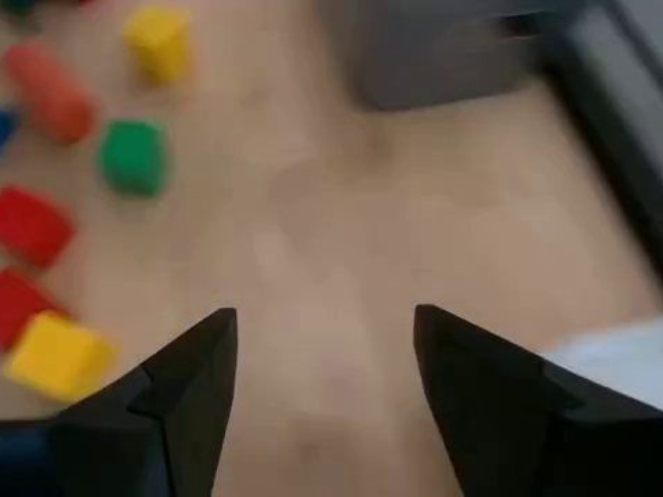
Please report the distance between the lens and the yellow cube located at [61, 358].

~19.1 cm.

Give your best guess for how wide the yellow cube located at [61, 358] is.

~4.0 cm.

